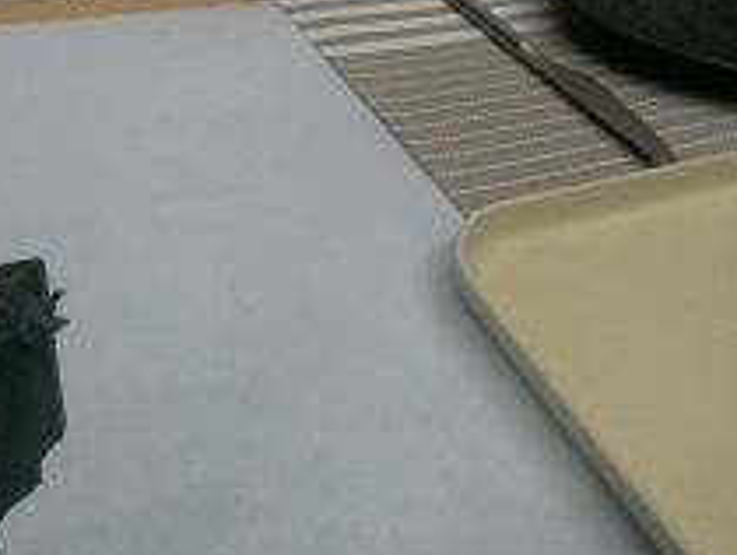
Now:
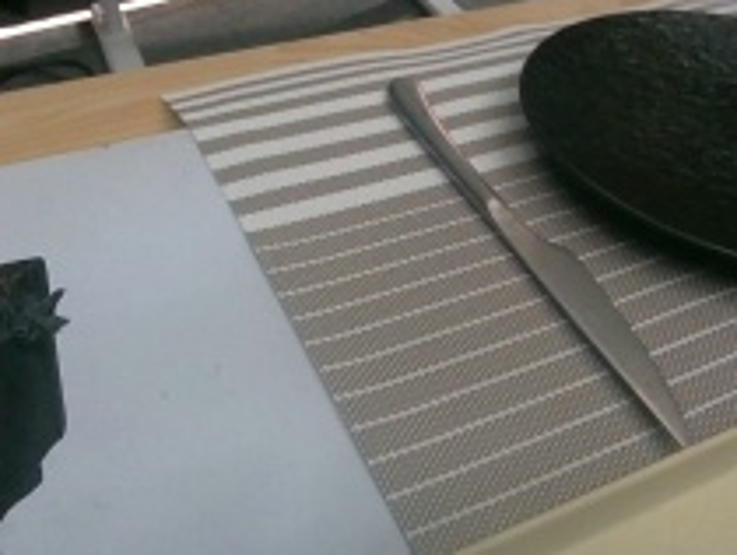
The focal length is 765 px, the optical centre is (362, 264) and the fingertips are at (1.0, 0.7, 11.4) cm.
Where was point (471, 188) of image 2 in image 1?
[507, 37]
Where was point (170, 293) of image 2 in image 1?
[269, 87]
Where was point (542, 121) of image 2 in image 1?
out of view
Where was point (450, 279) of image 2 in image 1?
[493, 88]
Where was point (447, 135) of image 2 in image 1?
[486, 7]
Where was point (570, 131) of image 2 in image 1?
[589, 1]
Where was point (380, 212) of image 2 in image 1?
[434, 51]
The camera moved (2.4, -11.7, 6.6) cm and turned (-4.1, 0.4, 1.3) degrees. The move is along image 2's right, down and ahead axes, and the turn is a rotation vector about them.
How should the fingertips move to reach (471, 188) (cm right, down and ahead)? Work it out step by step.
Match in image 1: (507, 37)
Lens distortion: small
Corrected for the turn = (507, 37) rotated by (4.1, -0.4, -1.3) degrees = (499, -27)
Parallax in y = -27 − 188 = -215 px
Pixels from centre = -27 − 264 = -291 px
Depth = (focal length × move down − pixels from centre × move ahead) / parallax = (765 × (-11.7) − (-291) × 6.6) / (-215) = (-8950.5 − (-1920.6)) / (-215) = -7029.9 / (-215) = 32.7 cm
Right of the camera = (x − centre x) × depth / focal length = (471 − 362) × 32.7 / 765 = 4.7 cm
Down from the camera = (y − centre y) × depth / focal length = (188 − 264) × 32.7 / 765 = -3.2 cm
From the fingertips = (right, down, depth) − fingertips = (4.7, -3.2, 32.7) − (1.0, 0.7, 11.4) = (3.7, -3.9, 21.3) cm
Between the fingers? no
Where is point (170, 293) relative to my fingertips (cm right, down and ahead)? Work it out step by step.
Match in image 1: (269, 87)
Lens distortion: small
Corrected for the turn = (269, 87) rotated by (4.1, -0.4, -1.3) degrees = (257, 30)
Parallax in y = 30 − 293 = -263 px
Pixels from centre = 30 − 264 = -234 px
Depth = (focal length × move down − pixels from centre × move ahead) / parallax = (765 × (-11.7) − (-234) × 6.6) / (-263) = (-8950.5 − (-1544.4)) / (-263) = -7406.1 / (-263) = 28.2 cm
Right of the camera = (x − centre x) × depth / focal length = (170 − 362) × 28.2 / 765 = -7.1 cm
Down from the camera = (y − centre y) × depth / focal length = (293 − 264) × 28.2 / 765 = 1.1 cm
From the fingertips = (right, down, depth) − fingertips = (-7.1, 1.1, 28.2) − (1.0, 0.7, 11.4) = (-8.1, 0.4, 16.8) cm
Between the fingers? no
